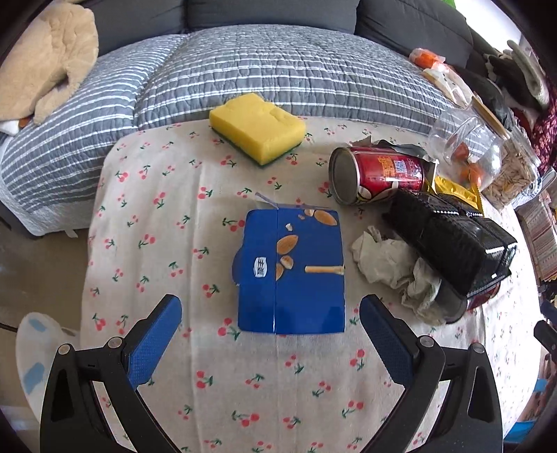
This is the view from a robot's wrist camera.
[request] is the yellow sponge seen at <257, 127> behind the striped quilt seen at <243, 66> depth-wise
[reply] no
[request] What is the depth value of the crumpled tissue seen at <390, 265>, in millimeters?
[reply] 142 millimeters
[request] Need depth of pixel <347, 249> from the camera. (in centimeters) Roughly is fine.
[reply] 17 centimeters
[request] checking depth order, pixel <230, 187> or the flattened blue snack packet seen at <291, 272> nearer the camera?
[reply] the flattened blue snack packet seen at <291, 272>
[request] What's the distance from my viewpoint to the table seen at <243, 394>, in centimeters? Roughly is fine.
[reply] 11 centimeters
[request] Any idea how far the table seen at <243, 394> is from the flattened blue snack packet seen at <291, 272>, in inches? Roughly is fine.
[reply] 4 inches
